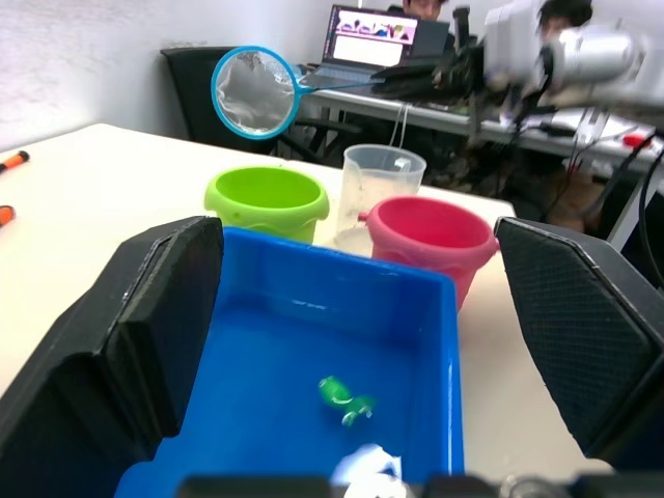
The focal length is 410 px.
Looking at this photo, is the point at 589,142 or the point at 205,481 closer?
the point at 205,481

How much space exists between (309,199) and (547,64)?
0.235 meters

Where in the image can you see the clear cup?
[382,186]

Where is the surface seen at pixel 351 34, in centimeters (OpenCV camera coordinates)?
(6.9, -74.9, 141.0)

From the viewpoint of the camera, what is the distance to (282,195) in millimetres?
407

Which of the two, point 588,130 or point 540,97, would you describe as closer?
point 540,97

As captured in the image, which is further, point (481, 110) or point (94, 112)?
point (94, 112)

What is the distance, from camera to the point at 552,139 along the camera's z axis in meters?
1.075

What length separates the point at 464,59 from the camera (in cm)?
33.5

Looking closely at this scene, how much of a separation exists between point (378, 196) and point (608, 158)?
0.948 metres

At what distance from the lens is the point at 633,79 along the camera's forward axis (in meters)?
0.339

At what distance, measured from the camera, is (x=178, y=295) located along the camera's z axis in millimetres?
68

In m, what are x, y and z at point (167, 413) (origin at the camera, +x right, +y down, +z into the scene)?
(-0.027, 0.027, 0.067)

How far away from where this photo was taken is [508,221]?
0.304 feet

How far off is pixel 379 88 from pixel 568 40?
6.39 inches

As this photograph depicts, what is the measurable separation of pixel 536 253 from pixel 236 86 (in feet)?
1.166

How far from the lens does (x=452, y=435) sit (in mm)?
190

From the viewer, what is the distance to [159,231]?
7.7 cm
